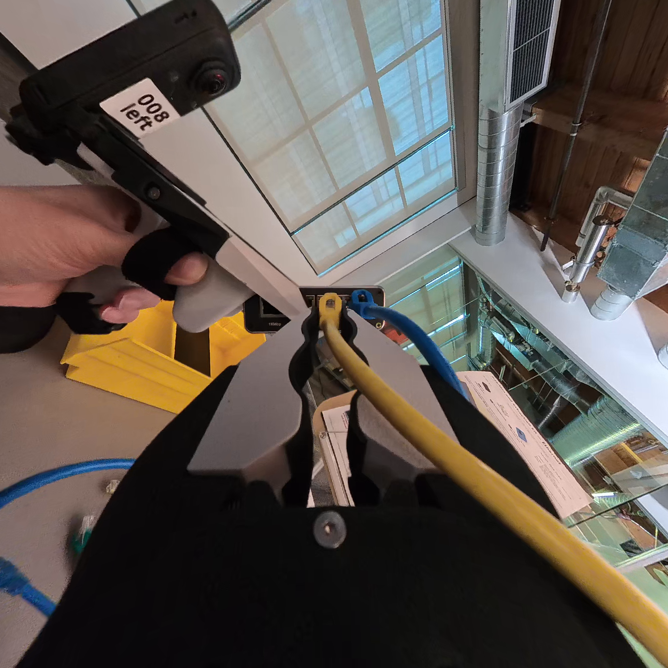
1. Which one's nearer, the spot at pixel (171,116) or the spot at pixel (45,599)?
the spot at pixel (171,116)
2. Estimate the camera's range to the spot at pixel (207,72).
6.2 in
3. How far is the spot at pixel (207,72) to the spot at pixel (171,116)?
1.4 in
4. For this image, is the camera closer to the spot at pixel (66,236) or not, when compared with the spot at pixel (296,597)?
no
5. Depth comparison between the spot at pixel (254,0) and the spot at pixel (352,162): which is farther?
the spot at pixel (352,162)
